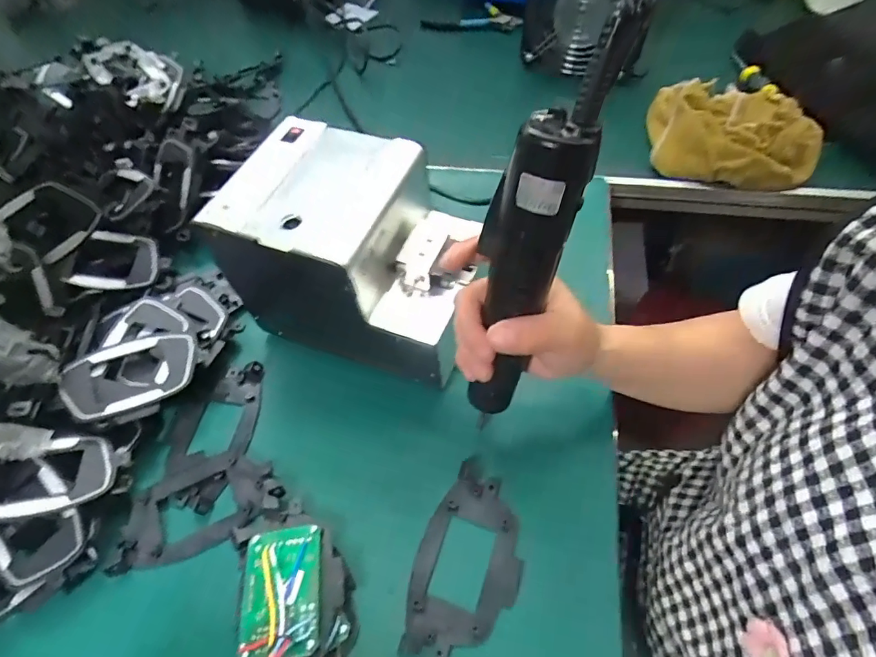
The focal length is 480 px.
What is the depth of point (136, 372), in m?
0.38
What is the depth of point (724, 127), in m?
0.49
